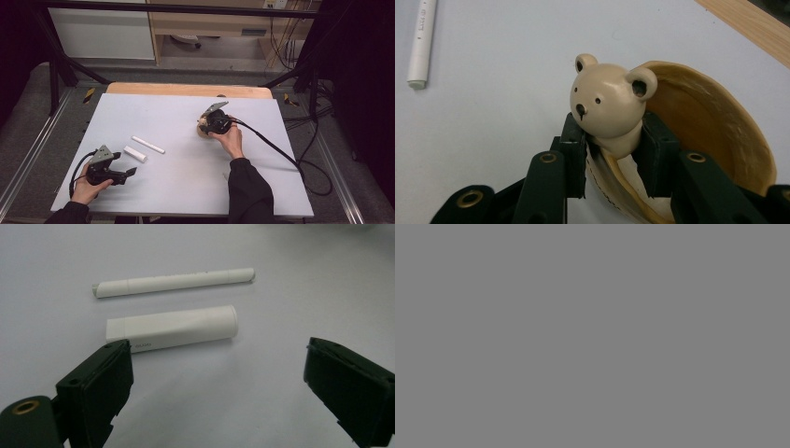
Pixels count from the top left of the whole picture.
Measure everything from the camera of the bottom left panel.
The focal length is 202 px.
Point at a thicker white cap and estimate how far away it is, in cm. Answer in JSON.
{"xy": [172, 327], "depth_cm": 13.2}
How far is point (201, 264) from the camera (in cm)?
20.9
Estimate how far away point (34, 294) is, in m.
0.168
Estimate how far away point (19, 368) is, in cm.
13.0
